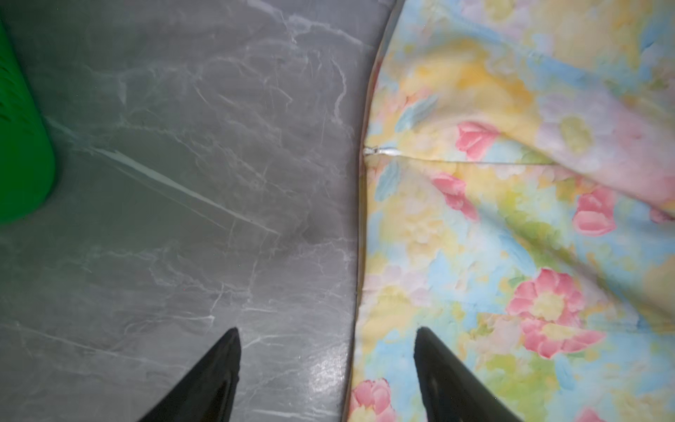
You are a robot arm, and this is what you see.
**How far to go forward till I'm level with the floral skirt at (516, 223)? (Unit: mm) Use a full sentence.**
For the fingertips to be even with the floral skirt at (516, 223), the arm must advance 73mm.

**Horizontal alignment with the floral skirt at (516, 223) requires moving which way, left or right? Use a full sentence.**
The lateral correction needed for the floral skirt at (516, 223) is to the right.

